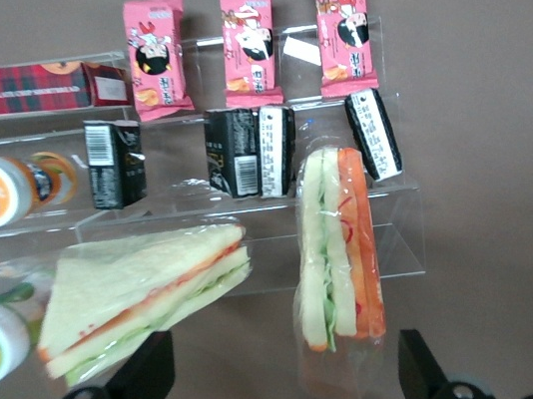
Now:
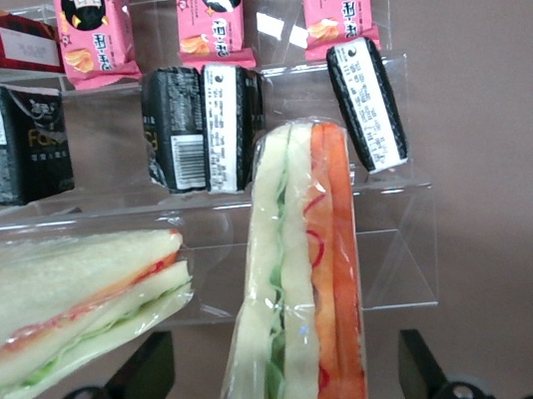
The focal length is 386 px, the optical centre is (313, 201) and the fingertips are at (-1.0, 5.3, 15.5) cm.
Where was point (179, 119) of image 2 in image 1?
[240, 145]
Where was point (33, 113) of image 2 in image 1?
[127, 141]
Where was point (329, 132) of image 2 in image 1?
[350, 154]
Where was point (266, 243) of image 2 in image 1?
[316, 229]
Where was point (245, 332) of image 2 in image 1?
[309, 282]
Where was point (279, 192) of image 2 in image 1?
[320, 196]
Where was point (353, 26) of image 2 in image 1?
[358, 70]
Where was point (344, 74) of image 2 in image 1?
[358, 113]
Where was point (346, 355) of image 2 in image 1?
[371, 294]
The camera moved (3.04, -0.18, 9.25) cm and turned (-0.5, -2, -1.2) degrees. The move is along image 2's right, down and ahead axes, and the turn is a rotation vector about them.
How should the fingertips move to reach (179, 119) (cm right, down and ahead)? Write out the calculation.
Same point in image 1: (240, 145)
Lens distortion: small
With the camera's turn undone = (240, 145) rotated by (0.5, 2, 1.2) degrees = (255, 141)
Parallax in x = 255 - 179 = 76 px
Pixels from centre = 255 - 313 = -58 px
Depth = (focal length · move right - pixels from centre · move ahead) / parallax = (386 · 3.04 - (-58) · 9.25) / 76 = (1173.44 - (-536.5)) / 76 = 1709.94 / 76 = 22.5 cm
Right of the camera = (x - centre x) · depth / focal length = (179 - 313) · 22.5 / 386 = -7.8 cm
Down from the camera = (y - centre y) · depth / focal length = (119 - 201) · 22.5 / 386 = -4.8 cm
From the fingertips = (right, down, depth) - fingertips = (-7.8, -4.8, 22.5) - (-1.0, 5.3, 15.5) = (-6.8, -10.1, 7.0) cm
Would closing now pinch that exact spot? no
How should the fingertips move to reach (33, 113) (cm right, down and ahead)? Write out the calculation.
Same point in image 1: (127, 141)
Lens distortion: small
With the camera's turn undone = (127, 141) rotated by (0.5, 2, 1.2) degrees = (144, 135)
Parallax in x = 144 - 33 = 111 px
Pixels from centre = 144 - 313 = -169 px
Depth = (focal length · move right - pixels from centre · move ahead) / parallax = (386 · 3.04 - (-169) · 9.25) / 111 = (1173.44 - (-1563.25)) / 111 = 2736.69 / 111 = 24.7 cm
Right of the camera ≈ -18.2 cm
Down from the camera ≈ -5.7 cm
From the fingertips = (right, down, depth) - fingertips = (-18.2, -5.7, 24.7) - (-1.0, 5.3, 15.5) = (-17.2, -11.0, 9.2) cm
Would closing now pinch that exact spot? no
